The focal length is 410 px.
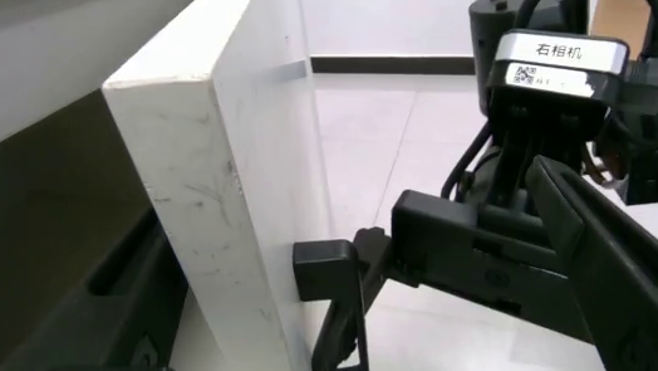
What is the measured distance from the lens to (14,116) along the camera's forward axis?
0.21 m

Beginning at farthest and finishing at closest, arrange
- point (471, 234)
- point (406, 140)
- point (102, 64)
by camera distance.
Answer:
point (406, 140) > point (102, 64) > point (471, 234)

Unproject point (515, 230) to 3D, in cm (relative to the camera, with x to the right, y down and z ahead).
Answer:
(8.4, 2.0, 18.0)

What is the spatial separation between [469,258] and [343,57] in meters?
1.44

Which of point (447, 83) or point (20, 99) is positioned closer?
point (20, 99)

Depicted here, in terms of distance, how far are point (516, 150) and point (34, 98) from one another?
246mm

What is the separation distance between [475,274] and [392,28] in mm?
1420

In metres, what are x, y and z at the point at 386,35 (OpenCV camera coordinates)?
(0.208, -0.538, 1.491)

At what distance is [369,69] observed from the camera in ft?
5.10

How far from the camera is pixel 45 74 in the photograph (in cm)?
22.0

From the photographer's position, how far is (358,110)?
1365 millimetres

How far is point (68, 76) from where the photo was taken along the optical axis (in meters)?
0.23

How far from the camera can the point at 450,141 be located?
3.901 feet

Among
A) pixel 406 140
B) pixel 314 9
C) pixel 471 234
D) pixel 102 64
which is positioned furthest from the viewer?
pixel 314 9

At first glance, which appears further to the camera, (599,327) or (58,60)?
(58,60)

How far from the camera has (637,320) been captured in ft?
0.28

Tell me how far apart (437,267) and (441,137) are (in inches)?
41.55

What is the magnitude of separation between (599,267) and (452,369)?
0.64m

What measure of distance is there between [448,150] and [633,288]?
3.641 feet

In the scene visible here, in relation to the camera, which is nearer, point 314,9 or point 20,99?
point 20,99

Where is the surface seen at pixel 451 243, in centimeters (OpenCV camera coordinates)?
(5.9, 2.8, 19.5)

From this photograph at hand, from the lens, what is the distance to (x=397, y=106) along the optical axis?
1357 mm

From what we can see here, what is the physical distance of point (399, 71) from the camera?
1550mm
